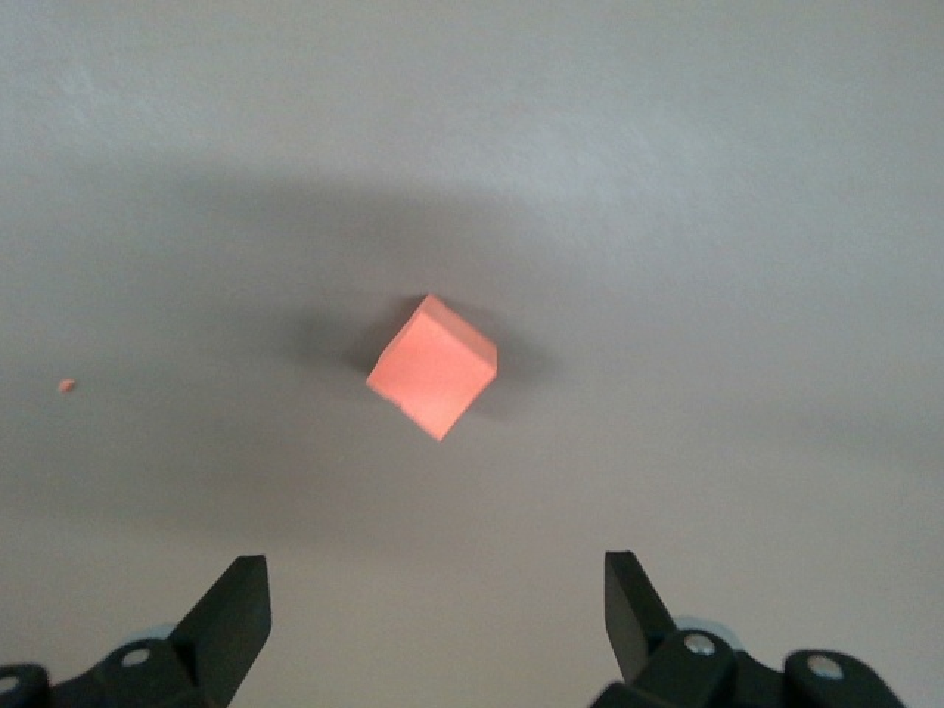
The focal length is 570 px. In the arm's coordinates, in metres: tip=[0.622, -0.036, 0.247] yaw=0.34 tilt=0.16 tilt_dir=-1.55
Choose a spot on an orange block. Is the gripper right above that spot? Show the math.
Orange block: at (437, 365)
Spot straight below the gripper: (471, 366)
Gap right in the picture ~ -0.021 m
Gap up in the picture ~ 0.001 m
Picture right, in the arm's axes = (cos(yaw), sin(yaw)) = (cos(0.34), sin(0.34)) = (0.943, 0.333)
Picture up, in the arm's axes = (-sin(yaw), cos(yaw)) = (-0.333, 0.943)
Move = gap right * picture right + gap up * picture up = -0.021 * (0.943, 0.333) + 0.001 * (-0.333, 0.943) = (-0.020, -0.006) m
Target = tip + move = (0.622, -0.036) + (-0.020, -0.006) = (0.602, -0.042) m
Length of the move = sqrt((-0.020)**2 + (-0.006)**2) = 0.021 m
Lined up (within 0.02 m)? 0.021 >= 0.02, so no
